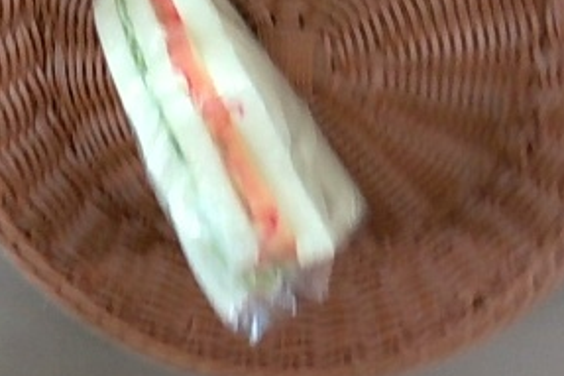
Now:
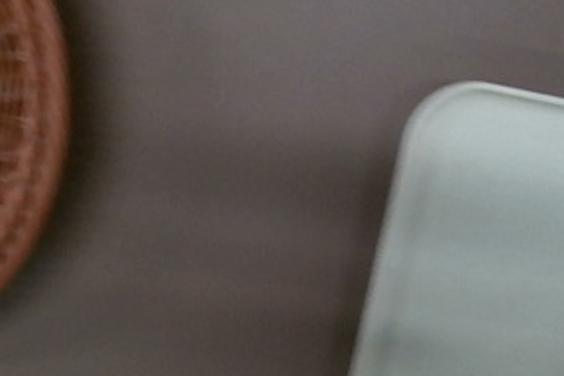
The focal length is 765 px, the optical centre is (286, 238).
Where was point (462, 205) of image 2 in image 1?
out of view
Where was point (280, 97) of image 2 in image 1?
out of view
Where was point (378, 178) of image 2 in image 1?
out of view
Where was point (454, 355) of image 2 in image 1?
out of view
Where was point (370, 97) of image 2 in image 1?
out of view
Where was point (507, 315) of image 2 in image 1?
out of view
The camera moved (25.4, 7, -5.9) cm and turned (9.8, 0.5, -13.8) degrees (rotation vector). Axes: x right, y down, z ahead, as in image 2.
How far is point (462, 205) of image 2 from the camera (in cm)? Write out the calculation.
In image 1: out of view, so can't triangulate
Depth by eye ≈ 39.0 cm
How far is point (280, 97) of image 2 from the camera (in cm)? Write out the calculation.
In image 1: out of view, so can't triangulate
Depth by eye ≈ 38.9 cm
